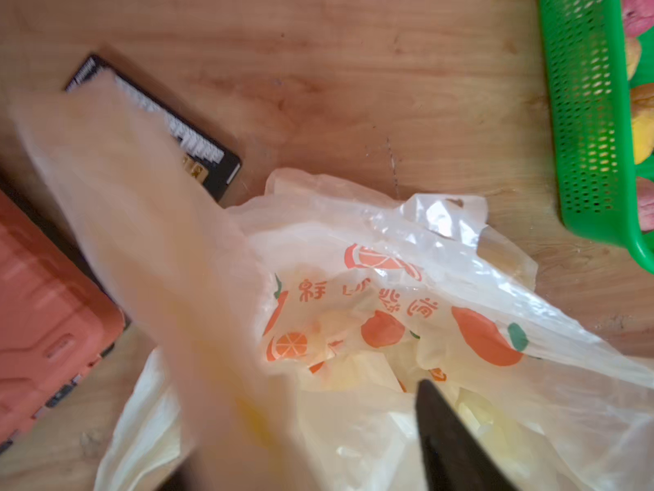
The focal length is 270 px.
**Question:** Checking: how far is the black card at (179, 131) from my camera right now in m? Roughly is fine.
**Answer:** Close to 0.25 m.

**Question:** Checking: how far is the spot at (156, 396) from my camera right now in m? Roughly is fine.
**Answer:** Close to 0.23 m.

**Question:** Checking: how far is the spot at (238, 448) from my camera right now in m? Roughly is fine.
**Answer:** Close to 0.09 m.

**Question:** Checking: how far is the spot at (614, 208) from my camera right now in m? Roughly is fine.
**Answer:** Close to 0.26 m.

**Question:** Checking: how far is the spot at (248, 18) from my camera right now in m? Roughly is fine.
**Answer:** Close to 0.27 m.

